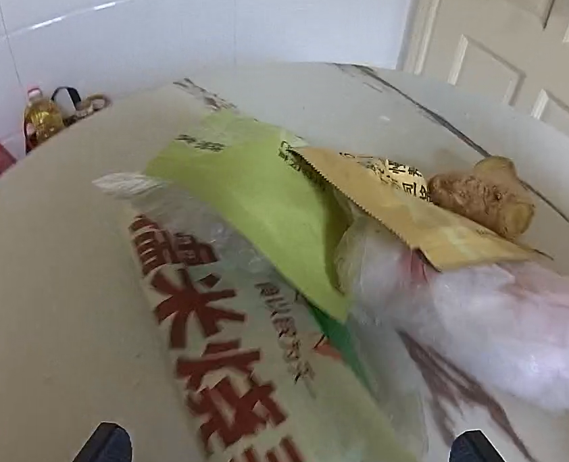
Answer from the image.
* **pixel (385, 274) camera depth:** 0.136 m
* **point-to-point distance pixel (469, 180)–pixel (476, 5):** 1.061 m
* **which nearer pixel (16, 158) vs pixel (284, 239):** pixel (284, 239)
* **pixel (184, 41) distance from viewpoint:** 1.005 m
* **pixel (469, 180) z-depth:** 0.197 m
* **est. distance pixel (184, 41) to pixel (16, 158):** 0.528 m
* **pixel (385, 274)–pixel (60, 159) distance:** 0.198 m
